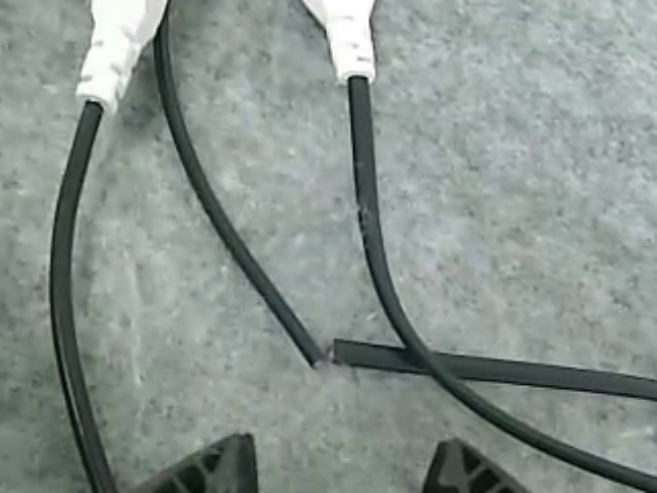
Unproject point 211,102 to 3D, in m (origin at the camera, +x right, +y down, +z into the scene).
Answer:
(-0.025, -0.031, 0.201)

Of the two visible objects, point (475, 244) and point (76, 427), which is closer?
point (76, 427)

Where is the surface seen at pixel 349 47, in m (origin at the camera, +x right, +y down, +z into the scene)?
(0.005, -0.045, 0.210)

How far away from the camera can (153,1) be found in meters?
0.180

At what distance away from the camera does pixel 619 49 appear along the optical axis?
254mm

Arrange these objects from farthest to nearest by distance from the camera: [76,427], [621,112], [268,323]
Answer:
[621,112] > [268,323] > [76,427]

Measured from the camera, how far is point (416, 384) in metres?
0.186

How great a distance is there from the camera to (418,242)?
0.203m

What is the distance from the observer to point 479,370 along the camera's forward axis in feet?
0.625

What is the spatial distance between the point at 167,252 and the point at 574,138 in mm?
111

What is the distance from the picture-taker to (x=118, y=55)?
0.565 feet

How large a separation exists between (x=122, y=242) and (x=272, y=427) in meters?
0.046

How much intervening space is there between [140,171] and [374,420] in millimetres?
69

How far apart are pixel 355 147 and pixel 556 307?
58mm

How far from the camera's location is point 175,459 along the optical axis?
0.163 meters

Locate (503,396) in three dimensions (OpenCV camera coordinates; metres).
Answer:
(0.037, 0.032, 0.192)

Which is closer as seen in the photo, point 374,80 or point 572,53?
point 374,80

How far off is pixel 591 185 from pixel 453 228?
0.043 meters

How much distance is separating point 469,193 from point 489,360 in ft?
0.139

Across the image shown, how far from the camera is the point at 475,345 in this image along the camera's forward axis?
196 millimetres

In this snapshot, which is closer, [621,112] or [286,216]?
[286,216]

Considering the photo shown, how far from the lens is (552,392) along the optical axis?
7.75 inches

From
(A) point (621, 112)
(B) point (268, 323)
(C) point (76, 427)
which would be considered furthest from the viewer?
(A) point (621, 112)
